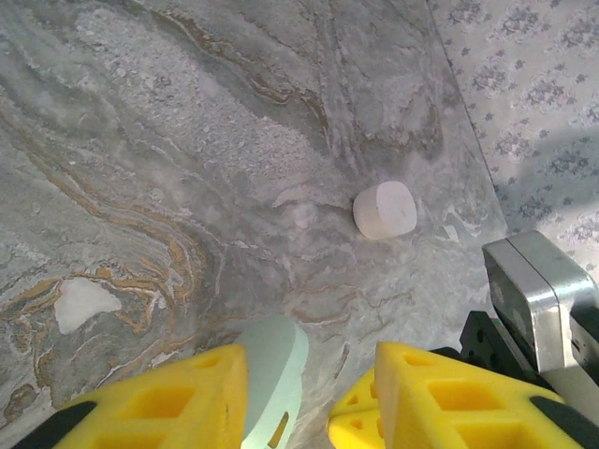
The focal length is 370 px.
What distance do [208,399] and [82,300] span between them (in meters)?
0.093

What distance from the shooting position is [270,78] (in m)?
0.239

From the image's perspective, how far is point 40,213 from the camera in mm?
129

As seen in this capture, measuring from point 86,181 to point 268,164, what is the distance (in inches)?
3.99

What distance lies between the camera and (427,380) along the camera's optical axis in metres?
0.069

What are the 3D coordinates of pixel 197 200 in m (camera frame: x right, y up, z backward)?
(-0.052, 0.012, -0.177)

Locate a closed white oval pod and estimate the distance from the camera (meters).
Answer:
(385, 210), 0.257 meters

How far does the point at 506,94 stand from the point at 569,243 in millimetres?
263

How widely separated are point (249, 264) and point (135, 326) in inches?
2.53

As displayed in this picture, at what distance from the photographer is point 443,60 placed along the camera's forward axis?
54.1 centimetres

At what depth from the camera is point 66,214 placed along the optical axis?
135mm

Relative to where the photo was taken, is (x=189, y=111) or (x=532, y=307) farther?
(x=189, y=111)

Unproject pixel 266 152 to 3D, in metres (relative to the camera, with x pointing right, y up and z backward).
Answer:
(-0.023, 0.044, -0.220)

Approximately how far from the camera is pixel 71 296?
13.0cm

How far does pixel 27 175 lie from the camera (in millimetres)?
129

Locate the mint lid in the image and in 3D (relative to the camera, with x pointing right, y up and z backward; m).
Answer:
[271,369], at (-0.011, -0.048, -0.120)

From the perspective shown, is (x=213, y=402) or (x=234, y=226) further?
(x=234, y=226)

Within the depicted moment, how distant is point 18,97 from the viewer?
0.434 feet
